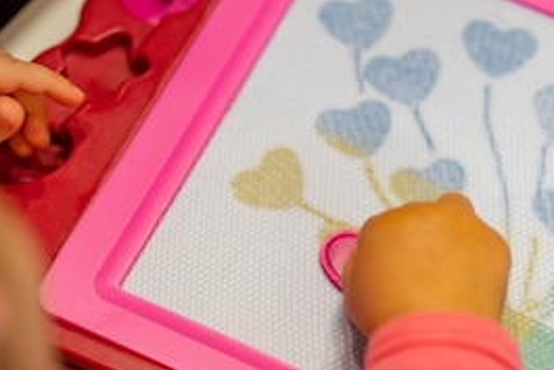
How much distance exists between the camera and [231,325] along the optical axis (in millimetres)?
556

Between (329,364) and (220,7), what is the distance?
0.19 meters

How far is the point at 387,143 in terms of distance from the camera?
0.60 m

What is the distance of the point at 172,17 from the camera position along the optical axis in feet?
2.12

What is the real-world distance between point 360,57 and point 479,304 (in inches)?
6.8

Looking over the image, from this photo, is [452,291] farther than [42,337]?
Yes

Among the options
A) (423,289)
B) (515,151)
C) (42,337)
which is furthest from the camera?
(515,151)

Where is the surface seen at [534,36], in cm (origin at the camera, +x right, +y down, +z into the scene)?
(12, -7, 63)

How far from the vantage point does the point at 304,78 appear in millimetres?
622

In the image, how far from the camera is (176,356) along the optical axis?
0.55 meters

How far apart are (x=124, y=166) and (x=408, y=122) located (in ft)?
0.43

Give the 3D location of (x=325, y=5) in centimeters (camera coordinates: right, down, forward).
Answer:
(2, -9, 64)

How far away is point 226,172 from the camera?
60 cm

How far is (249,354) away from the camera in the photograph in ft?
1.80

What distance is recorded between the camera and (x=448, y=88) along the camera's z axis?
0.62m

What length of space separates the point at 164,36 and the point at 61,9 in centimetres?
7

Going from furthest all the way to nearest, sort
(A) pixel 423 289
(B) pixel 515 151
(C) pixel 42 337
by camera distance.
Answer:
1. (B) pixel 515 151
2. (A) pixel 423 289
3. (C) pixel 42 337

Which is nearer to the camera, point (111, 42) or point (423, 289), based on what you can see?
point (423, 289)

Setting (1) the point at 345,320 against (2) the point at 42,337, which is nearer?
(2) the point at 42,337

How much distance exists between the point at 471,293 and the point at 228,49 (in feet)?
0.63

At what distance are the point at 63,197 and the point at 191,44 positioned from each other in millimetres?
95

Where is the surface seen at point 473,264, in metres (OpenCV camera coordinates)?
(0.08, 0.03, 0.51)

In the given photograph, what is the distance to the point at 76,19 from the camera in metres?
0.67
